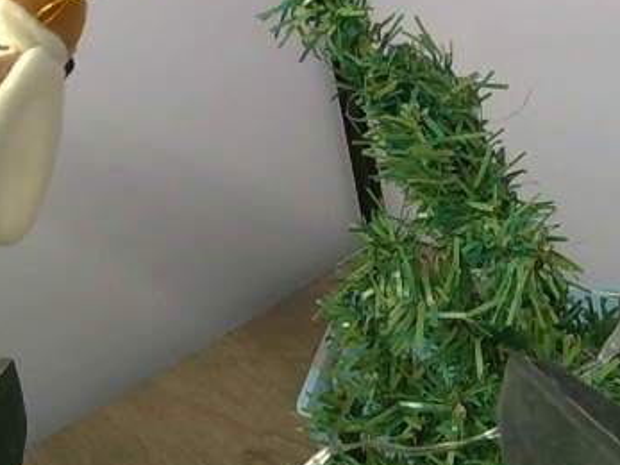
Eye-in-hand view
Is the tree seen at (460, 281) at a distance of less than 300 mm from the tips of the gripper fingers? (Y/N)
Y

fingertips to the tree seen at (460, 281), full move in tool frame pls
67 mm right; 67 mm down; 121 mm forward

